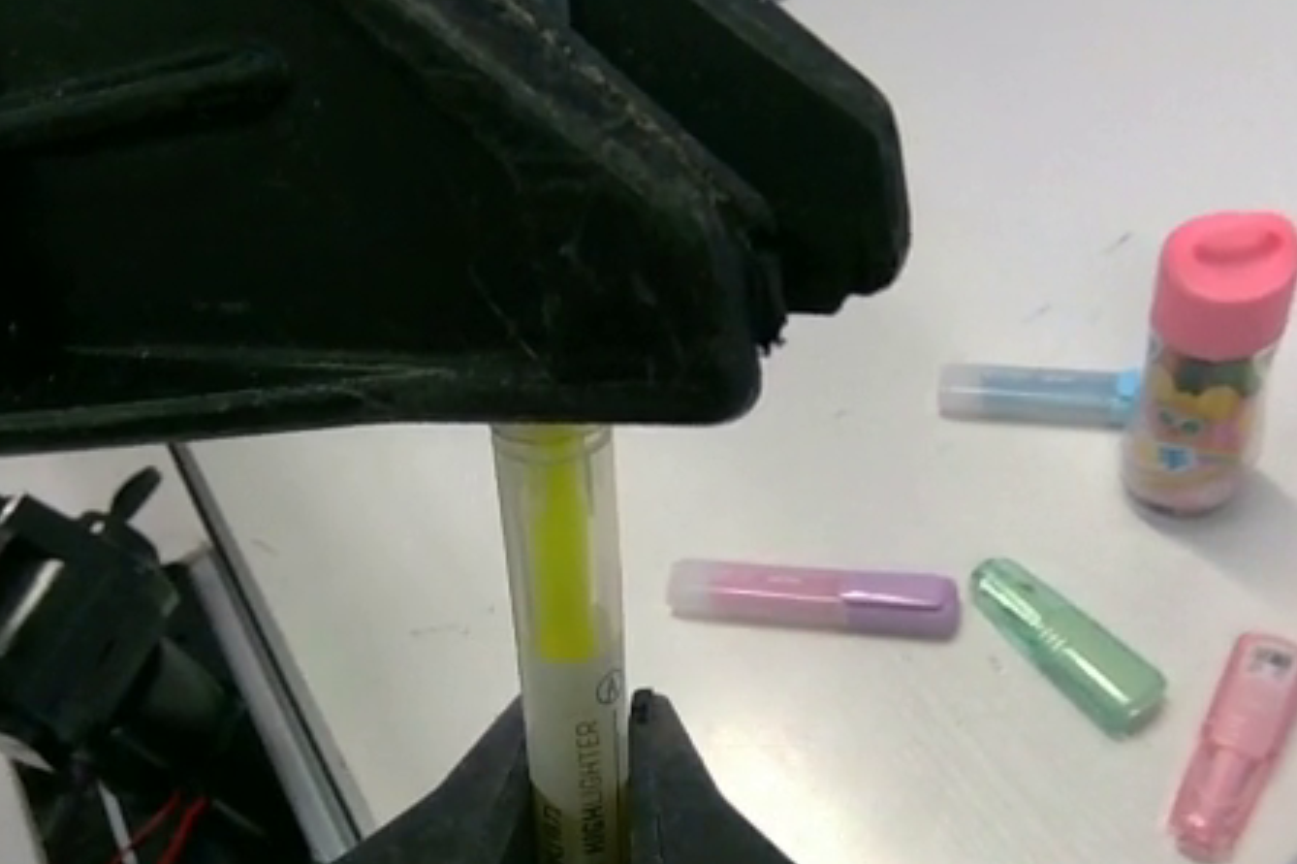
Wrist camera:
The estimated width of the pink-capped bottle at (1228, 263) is 3.8 centimetres.
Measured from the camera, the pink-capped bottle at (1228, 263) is 35.9 centimetres away.
